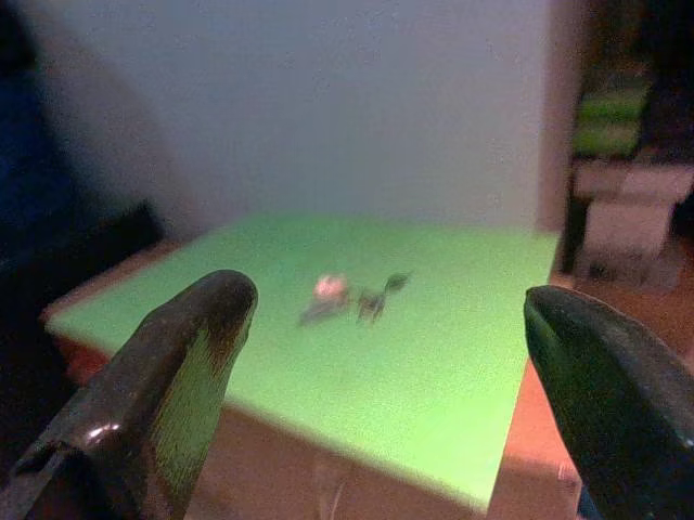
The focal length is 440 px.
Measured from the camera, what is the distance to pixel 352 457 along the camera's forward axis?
14.46 inches

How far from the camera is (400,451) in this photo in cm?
36.4

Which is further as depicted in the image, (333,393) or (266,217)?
(266,217)

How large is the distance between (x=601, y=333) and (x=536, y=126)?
0.585 metres

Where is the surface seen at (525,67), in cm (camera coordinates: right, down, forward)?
(22.1, -24.8, 56.0)

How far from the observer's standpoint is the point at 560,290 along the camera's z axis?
0.306ft

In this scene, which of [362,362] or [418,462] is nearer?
[418,462]

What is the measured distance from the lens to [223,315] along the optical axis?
0.273 feet

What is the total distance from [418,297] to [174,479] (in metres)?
0.496

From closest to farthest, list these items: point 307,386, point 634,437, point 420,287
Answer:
point 634,437, point 307,386, point 420,287

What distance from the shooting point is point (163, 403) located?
62 millimetres

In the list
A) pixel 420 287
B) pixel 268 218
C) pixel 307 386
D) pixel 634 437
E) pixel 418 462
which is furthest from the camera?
pixel 268 218

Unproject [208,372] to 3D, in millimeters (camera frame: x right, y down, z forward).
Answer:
(-25, 19, 77)

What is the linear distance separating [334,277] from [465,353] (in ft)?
0.741

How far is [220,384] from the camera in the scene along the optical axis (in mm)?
85

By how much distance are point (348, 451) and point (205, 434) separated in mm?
318

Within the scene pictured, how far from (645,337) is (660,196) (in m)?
1.111

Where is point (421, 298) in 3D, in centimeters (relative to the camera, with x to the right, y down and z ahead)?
(8.6, 4.5, 54.8)

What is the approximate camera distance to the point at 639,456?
0.208 feet

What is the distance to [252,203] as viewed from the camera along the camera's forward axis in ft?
2.934

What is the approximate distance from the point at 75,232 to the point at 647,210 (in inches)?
48.43

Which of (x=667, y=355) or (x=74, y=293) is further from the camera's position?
(x=74, y=293)

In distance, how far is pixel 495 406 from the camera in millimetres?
395
